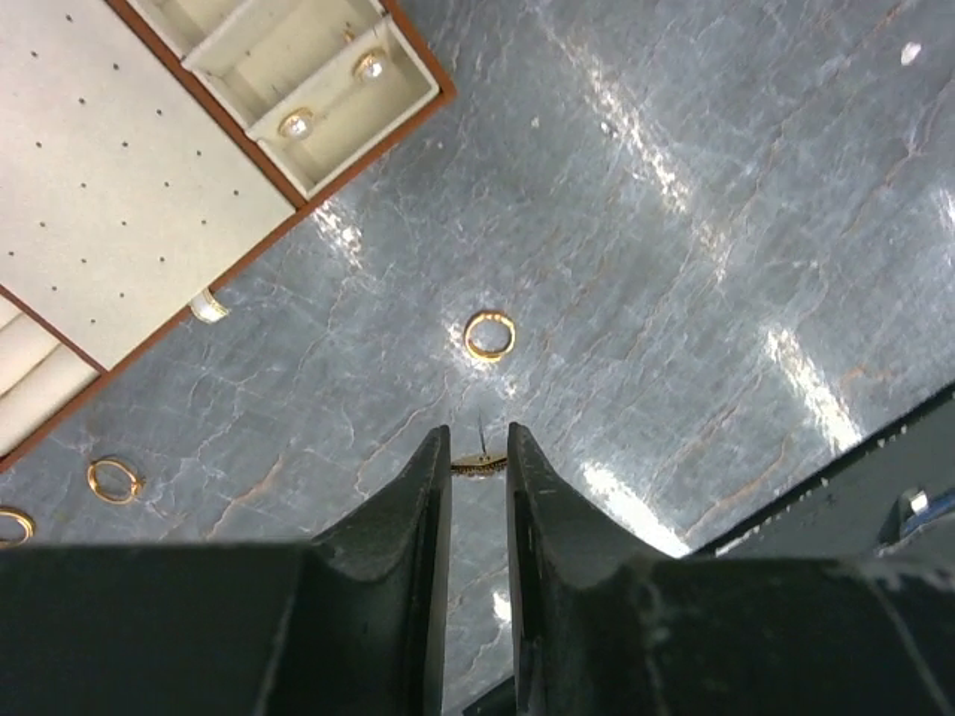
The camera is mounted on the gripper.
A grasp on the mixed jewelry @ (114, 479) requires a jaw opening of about 22 millimetres.
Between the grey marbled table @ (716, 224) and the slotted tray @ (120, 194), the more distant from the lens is the grey marbled table.
